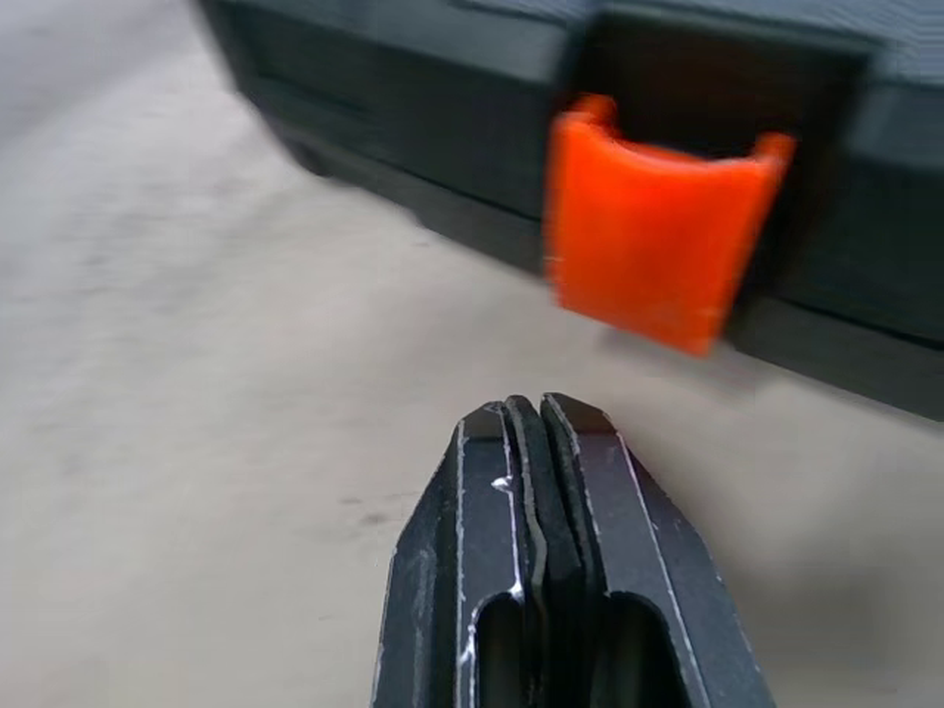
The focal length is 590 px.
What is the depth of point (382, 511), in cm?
11.2
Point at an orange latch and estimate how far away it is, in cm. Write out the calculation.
Location: (654, 227)
Edges: (551, 178), (751, 249)
Size in pixels = √((751 − 551)² + (249 − 178)²) = 212 px
Physical size ≈ 2.9 cm
Depth = focal length × physical size ÷ size in pixels = 590 × 2.9 ÷ 212 = 8.1 cm
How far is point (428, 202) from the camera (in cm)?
12.1
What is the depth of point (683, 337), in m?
0.087
